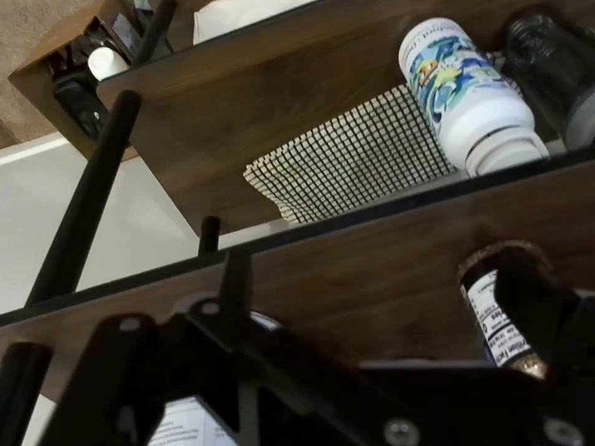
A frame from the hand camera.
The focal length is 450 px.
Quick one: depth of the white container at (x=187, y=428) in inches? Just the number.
9.4
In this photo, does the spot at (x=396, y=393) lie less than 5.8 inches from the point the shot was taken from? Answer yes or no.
Yes.
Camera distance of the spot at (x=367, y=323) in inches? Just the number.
12.5
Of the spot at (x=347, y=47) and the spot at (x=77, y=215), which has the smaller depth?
spot at (x=77, y=215)
